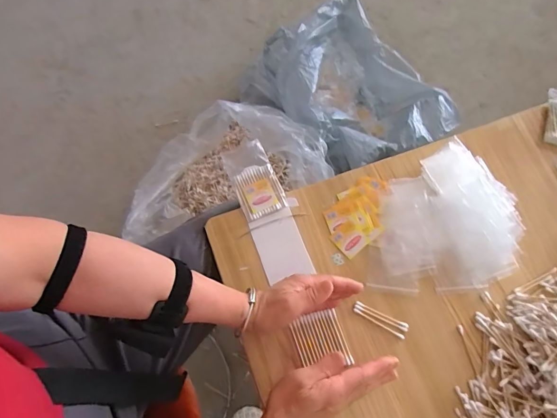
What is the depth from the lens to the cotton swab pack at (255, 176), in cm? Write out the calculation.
Edges: (243, 139), (276, 215)
Real size across the view ≈ 11.8 cm
Size in pixels = √((276 − 243)² + (215 − 139)²) = 83 px
Focal length ≈ 370 px
Depth = focal length × real size ÷ size in pixels = 370 × 11.8 ÷ 83 = 52.6 cm
